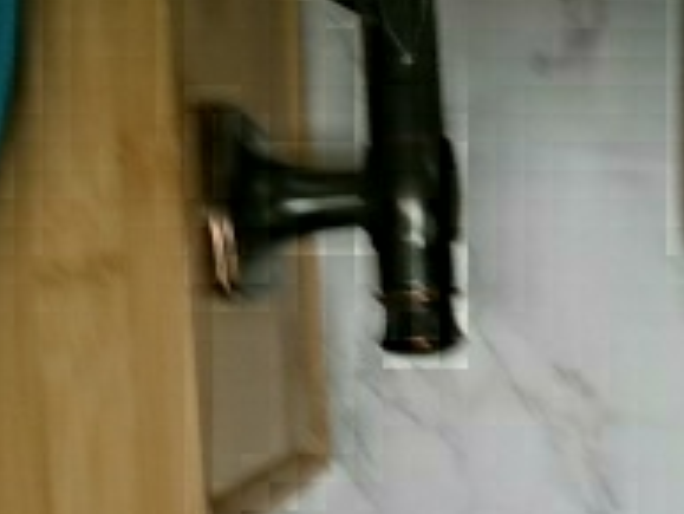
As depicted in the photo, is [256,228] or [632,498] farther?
[632,498]

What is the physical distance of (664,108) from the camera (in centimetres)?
36.3

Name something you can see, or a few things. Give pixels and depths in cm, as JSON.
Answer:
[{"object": "handle", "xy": [409, 125], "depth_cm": 28.7}]

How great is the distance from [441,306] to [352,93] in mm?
124

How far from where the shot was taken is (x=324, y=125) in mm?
390

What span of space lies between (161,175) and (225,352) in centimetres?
5.1

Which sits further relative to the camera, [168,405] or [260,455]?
[260,455]

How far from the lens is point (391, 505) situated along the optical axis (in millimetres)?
387

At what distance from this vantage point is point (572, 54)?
0.370 meters

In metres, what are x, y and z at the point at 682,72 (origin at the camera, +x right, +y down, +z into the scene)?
(0.115, -0.063, 0.361)

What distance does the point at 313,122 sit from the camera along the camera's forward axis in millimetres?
390

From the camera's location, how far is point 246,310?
0.305 m

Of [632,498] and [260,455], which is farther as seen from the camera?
[632,498]

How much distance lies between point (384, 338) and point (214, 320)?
0.047m

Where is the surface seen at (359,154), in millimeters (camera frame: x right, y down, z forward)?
(6, -36, 387)

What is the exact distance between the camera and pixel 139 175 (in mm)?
262

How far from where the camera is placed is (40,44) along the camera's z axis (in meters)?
0.267

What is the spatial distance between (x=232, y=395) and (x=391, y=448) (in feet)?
0.369
